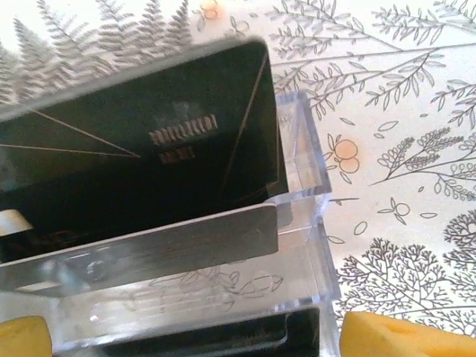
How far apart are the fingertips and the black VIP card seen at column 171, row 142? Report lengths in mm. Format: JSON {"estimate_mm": 50}
